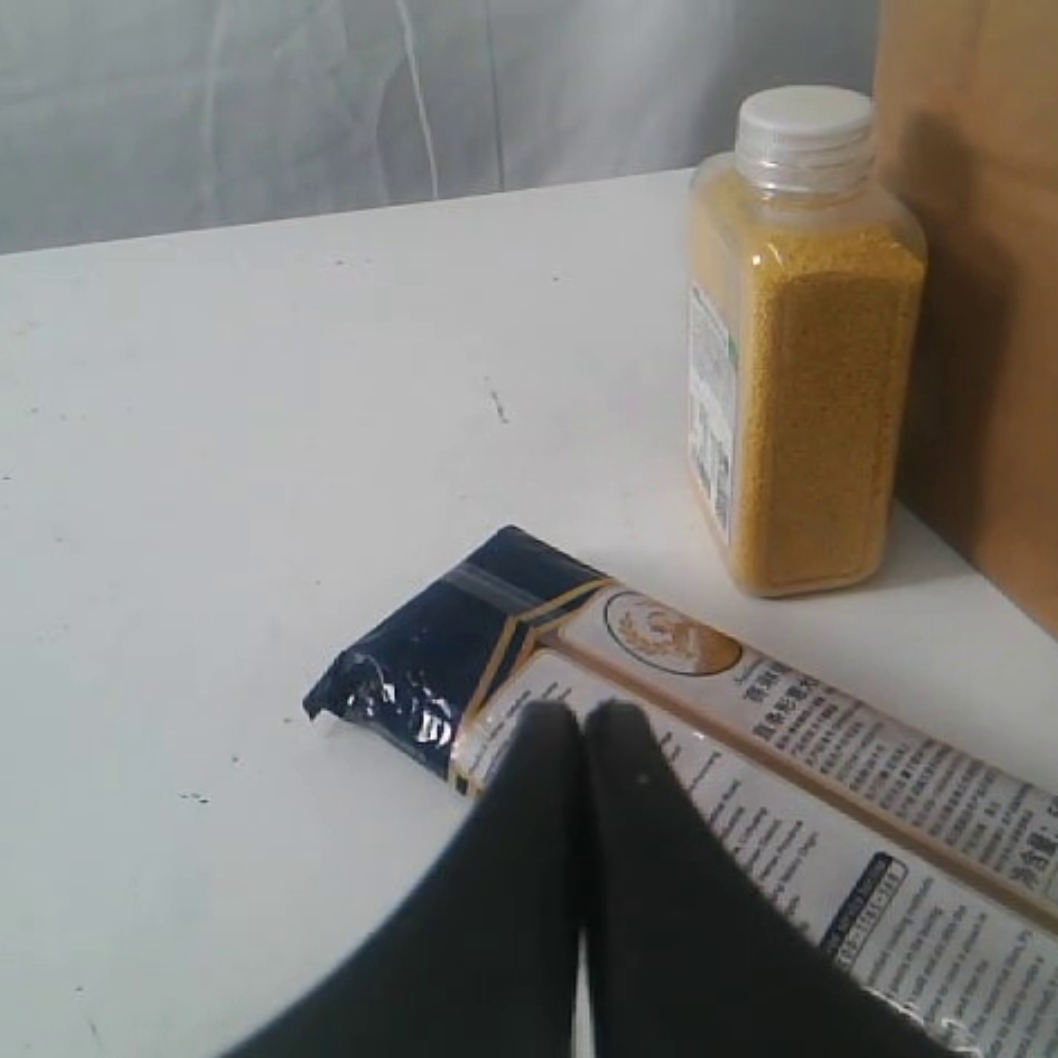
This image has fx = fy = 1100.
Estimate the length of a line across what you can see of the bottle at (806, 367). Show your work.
Physical size ≈ 15.9 cm
Opposite edges: (806, 88), (806, 590)
Apparent size = 590 − 88 = 502 px
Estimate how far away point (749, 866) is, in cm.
26.0
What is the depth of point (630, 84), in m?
0.73
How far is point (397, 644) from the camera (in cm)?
33.1
